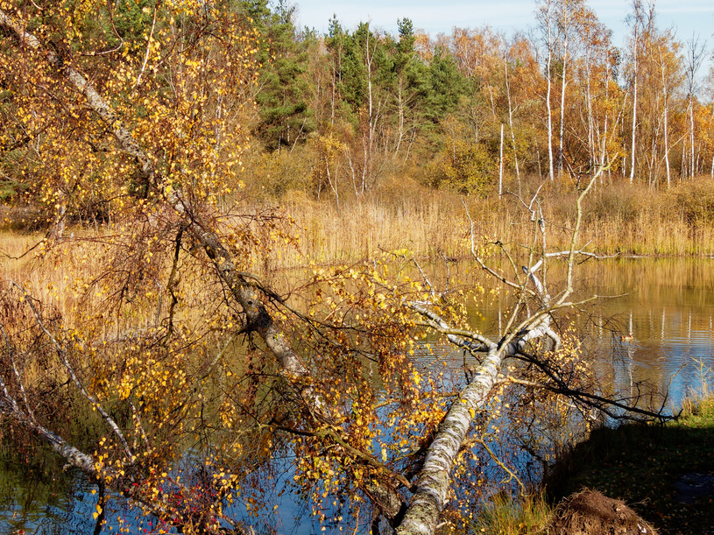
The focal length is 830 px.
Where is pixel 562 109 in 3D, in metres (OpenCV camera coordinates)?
(9.42, -7.26, 37.92)

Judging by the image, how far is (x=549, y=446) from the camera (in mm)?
11388

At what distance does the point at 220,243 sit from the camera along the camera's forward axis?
8483 mm

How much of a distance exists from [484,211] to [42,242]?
1074 inches

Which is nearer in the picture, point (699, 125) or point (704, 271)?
point (704, 271)

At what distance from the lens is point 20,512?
9703mm

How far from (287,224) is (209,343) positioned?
5.69 meters

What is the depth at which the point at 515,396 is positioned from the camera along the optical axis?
12.4 m

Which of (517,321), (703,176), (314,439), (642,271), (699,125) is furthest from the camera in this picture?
(699,125)

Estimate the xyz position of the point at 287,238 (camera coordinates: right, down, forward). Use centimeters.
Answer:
(-71, -29, 860)

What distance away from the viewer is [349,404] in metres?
8.63

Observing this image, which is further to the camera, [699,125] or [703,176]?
[699,125]

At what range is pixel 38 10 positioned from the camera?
29.6ft

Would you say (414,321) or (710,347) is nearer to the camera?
(414,321)

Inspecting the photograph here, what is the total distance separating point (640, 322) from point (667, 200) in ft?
55.3

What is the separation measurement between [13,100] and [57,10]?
111cm

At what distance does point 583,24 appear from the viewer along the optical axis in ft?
130

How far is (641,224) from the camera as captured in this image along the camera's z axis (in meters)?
33.7

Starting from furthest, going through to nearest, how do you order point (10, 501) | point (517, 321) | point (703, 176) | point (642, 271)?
1. point (703, 176)
2. point (642, 271)
3. point (517, 321)
4. point (10, 501)

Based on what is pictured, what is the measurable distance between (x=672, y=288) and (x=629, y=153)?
73.0 feet

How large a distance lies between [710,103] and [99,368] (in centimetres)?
6101

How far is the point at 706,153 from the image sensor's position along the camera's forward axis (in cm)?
5491

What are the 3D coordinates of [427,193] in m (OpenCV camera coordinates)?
(3.42, -3.55, 39.75)
